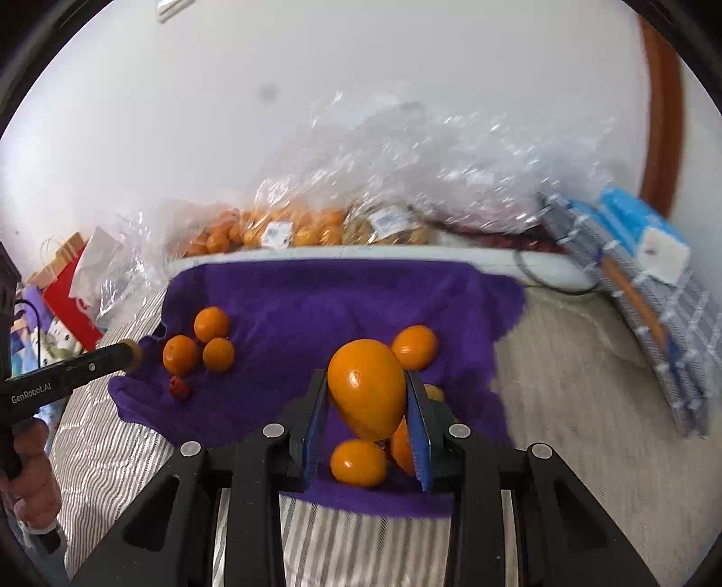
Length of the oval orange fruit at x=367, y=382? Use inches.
about 1.6 inches
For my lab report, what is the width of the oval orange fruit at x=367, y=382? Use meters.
about 0.029 meters
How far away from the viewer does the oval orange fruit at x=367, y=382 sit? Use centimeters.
about 10.0 centimeters
